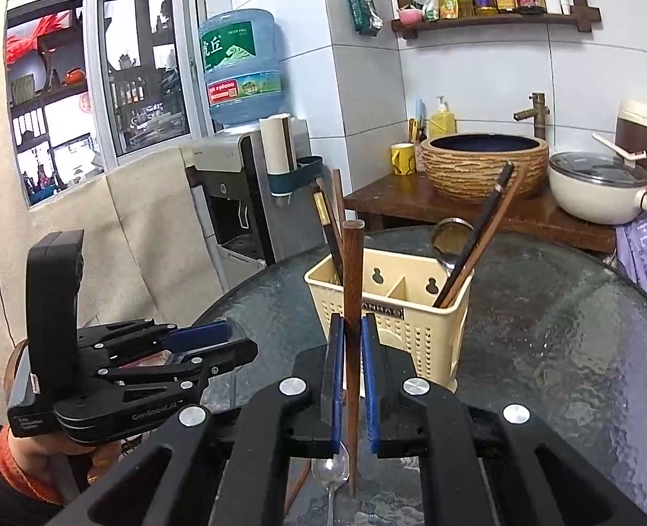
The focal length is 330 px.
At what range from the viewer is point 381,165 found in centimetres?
112.8

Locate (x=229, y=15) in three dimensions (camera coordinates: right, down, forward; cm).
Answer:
(-30.8, -74.2, 75.3)

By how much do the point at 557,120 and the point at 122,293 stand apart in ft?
5.322

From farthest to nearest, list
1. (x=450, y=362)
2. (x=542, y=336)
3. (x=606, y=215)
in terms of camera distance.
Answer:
(x=606, y=215)
(x=542, y=336)
(x=450, y=362)

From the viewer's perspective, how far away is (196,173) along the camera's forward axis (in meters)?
1.122

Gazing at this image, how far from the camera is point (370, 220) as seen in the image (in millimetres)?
1014

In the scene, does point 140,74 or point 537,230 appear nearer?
point 537,230

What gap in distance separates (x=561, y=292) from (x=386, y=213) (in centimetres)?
56.8

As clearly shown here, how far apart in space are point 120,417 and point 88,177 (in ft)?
3.614

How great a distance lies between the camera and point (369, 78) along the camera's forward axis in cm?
98.0

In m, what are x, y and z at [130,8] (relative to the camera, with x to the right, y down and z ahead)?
(-0.760, -0.917, 0.774)

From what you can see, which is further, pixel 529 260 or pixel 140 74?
pixel 140 74

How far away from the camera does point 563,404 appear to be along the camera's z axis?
0.859ft

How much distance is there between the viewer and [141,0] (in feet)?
2.588

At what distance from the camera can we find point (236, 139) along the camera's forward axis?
87.4 centimetres

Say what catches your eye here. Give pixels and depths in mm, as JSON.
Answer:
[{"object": "small shiny spoon", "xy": [330, 480], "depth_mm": 264}, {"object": "slim brown wooden chopstick", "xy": [352, 278], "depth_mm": 125}]

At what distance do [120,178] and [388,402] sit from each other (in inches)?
45.20

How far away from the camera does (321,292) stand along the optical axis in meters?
0.297
